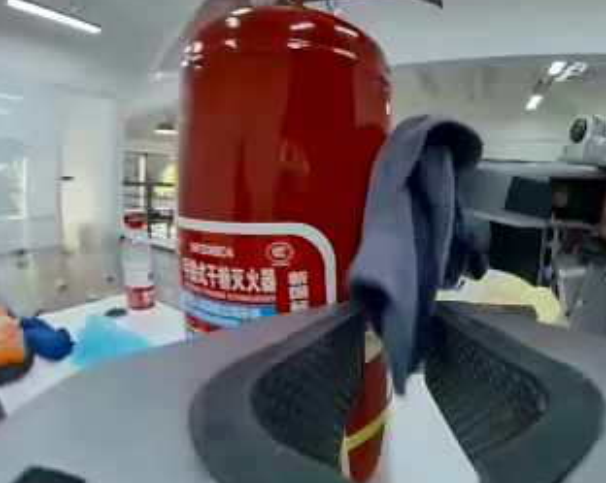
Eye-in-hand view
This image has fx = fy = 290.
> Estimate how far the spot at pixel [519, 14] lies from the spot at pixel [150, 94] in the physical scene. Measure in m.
5.13
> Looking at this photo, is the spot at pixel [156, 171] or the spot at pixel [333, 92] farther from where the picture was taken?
spot at pixel [156, 171]
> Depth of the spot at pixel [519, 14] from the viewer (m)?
1.56
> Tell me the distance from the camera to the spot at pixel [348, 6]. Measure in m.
2.36
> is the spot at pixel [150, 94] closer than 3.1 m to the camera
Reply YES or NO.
NO
